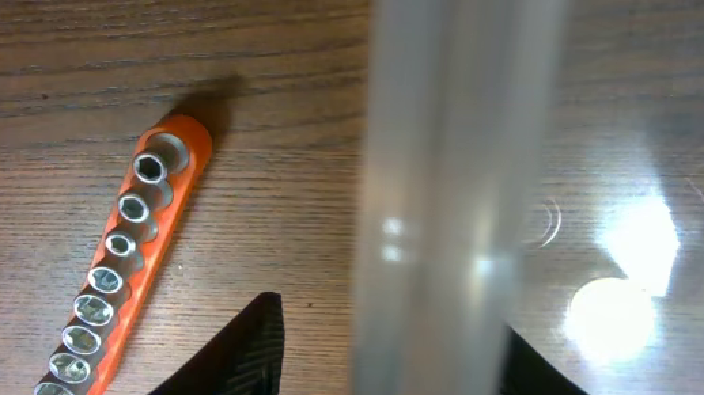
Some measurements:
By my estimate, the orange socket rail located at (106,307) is 13 cm from the camera.
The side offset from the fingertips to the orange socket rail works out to 8 cm left.
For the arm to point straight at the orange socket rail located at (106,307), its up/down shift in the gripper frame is 2 cm down.
